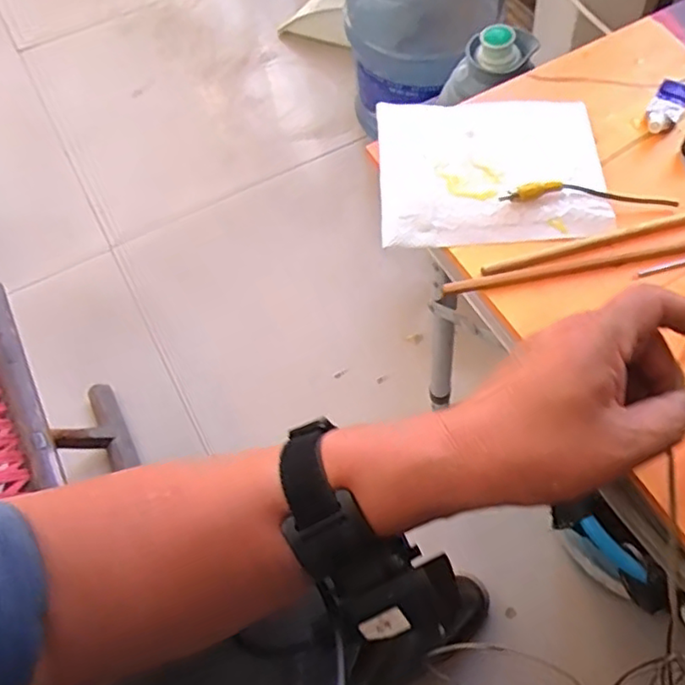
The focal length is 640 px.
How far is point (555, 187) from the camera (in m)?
0.415
